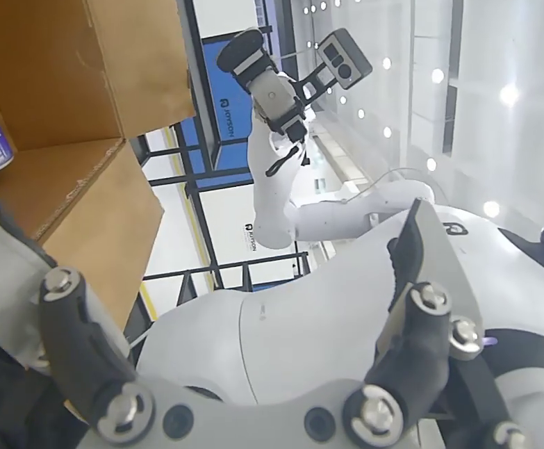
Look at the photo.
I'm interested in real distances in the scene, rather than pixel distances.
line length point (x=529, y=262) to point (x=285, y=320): 33.4 centimeters
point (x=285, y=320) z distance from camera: 52.1 centimeters
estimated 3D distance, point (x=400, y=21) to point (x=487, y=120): 237.9 centimeters
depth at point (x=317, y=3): 658.2 centimeters
